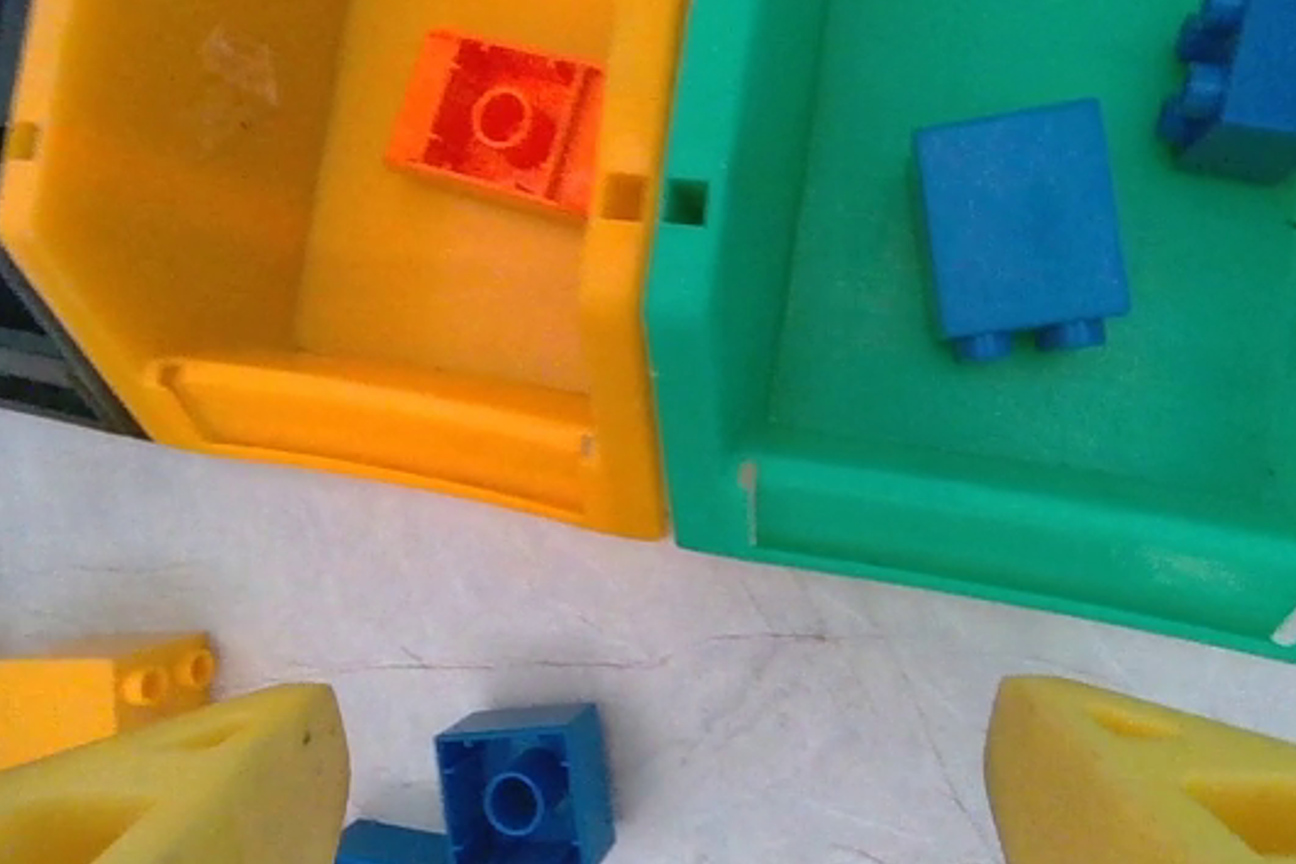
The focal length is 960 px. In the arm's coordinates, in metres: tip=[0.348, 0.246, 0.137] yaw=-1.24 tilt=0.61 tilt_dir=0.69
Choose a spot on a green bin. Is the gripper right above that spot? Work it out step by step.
Green bin: at (721, 440)
Spot straight below the gripper: (798, 586)
Offset right in the picture ≈ -0.005 m
Offset up in the picture ≈ 0.030 m
Picture right, in the arm's axes = (cos(yaw), sin(yaw)) = (cos(-1.24), sin(-1.24)) = (0.325, -0.946)
Picture up, in the arm's axes = (-sin(yaw), cos(yaw)) = (0.946, 0.325)
Move = offset right * picture right + offset up * picture up = -0.005 * (0.325, -0.946) + 0.030 * (0.946, 0.325) = (0.027, 0.014) m
Target = tip + move = (0.348, 0.246) + (0.027, 0.014) = (0.375, 0.260) m
Length of the move = sqrt(0.027^2 + 0.014^2) = 0.030 m
Lined up (within 0.02 m)? 0.030 >= 0.02, so no
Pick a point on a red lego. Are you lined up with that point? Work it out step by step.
Red lego: at (499, 120)
Spot straight below the gripper: (798, 586)
Offset right in the picture ≈ -0.060 m
Offset up in the picture ≈ 0.103 m
Picture right, in the arm's axes = (cos(yaw), sin(yaw)) = (cos(-1.24), sin(-1.24)) = (0.325, -0.946)
Picture up, in the arm's axes = (-sin(yaw), cos(yaw)) = (0.946, 0.325)
Move = offset right * picture right + offset up * picture up = -0.060 * (0.325, -0.946) + 0.103 * (0.946, 0.325) = (0.078, 0.090) m
Target = tip + move = (0.348, 0.246) + (0.078, 0.090) = (0.426, 0.336) m
Length of the move = sqrt(0.078^2 + 0.090^2) = 0.119 m
Lined up (within 0.02 m)? 0.119 >= 0.02, so no
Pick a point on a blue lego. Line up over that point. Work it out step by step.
Blue lego: at (528, 789)
Spot straight below the gripper: (798, 586)
Offset right in the picture ≈ -0.058 m
Offset up in the picture ≈ -0.043 m
Picture right, in the arm's axes = (cos(yaw), sin(yaw)) = (cos(-1.24), sin(-1.24)) = (0.325, -0.946)
Picture up, in the arm's axes = (-sin(yaw), cos(yaw)) = (0.946, 0.325)
Move = offset right * picture right + offset up * picture up = -0.058 * (0.325, -0.946) + (-0.043) * (0.946, 0.325) = (-0.060, 0.041) m
Target = tip + move = (0.348, 0.246) + (-0.060, 0.041) = (0.288, 0.287) m
Length of the move = sqrt((-0.060)^2 + 0.041^2) = 0.073 m
Lined up already (within 0.02 m)? 0.073 >= 0.02, so no
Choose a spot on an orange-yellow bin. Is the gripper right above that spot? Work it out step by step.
Orange-yellow bin: at (367, 421)
Spot straight below the gripper: (798, 586)
Offset right in the picture ≈ -0.081 m
Offset up in the picture ≈ 0.036 m
Picture right, in the arm's axes = (cos(yaw), sin(yaw)) = (cos(-1.24), sin(-1.24)) = (0.325, -0.946)
Picture up, in the arm's axes = (-sin(yaw), cos(yaw)) = (0.946, 0.325)
Move = offset right * picture right + offset up * picture up = -0.081 * (0.325, -0.946) + 0.036 * (0.946, 0.325) = (0.008, 0.088) m
Target = tip + move = (0.348, 0.246) + (0.008, 0.088) = (0.356, 0.334) m
Length of the move = sqrt(0.008^2 + 0.088^2) = 0.088 m
Lined up (within 0.02 m)? 0.088 >= 0.02, so no
